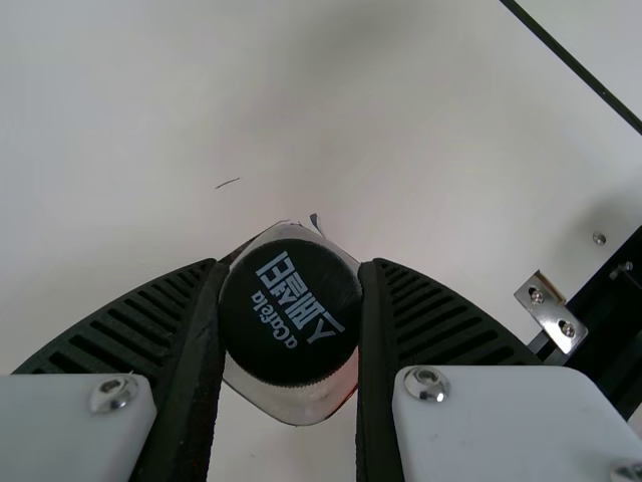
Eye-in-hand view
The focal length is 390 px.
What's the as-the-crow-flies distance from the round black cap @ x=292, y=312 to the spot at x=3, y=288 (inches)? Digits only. 11.9
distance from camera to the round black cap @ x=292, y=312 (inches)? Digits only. 4.2
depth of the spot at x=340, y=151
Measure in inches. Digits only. 14.5
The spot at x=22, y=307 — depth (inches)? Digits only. 11.6
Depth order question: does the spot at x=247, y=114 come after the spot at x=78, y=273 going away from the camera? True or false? true
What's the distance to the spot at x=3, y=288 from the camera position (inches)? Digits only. 11.7
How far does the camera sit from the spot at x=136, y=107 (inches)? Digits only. 14.0
